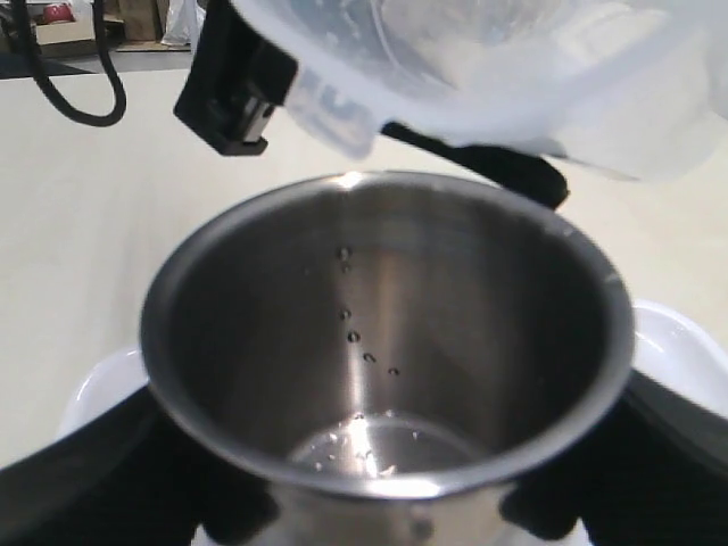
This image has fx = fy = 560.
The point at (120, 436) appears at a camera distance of 8.1 cm.
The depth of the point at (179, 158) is 41.6 cm.
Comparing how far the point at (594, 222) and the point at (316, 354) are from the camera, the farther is the point at (594, 222).
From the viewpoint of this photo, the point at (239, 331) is 11.3 cm away.
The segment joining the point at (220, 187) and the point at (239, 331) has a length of 28.5 cm.
